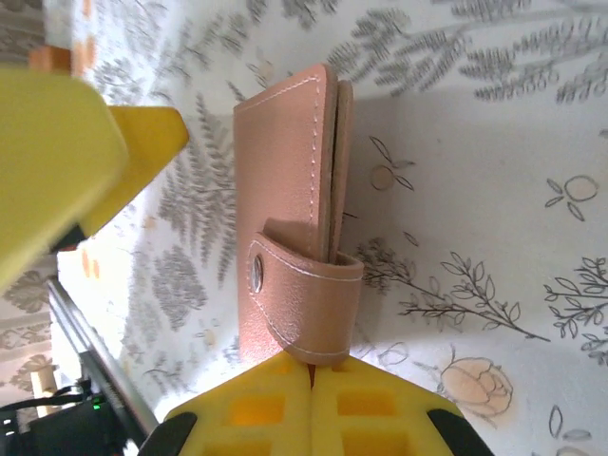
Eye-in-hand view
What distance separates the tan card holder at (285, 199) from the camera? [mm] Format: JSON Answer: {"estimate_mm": 97}
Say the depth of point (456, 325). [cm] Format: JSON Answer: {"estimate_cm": 10.3}
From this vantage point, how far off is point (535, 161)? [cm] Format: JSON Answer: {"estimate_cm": 8.6}
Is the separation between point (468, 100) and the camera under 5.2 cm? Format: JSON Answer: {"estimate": false}
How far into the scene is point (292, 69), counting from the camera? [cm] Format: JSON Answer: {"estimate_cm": 14.2}
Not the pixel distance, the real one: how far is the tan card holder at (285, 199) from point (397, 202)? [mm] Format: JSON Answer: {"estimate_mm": 37}
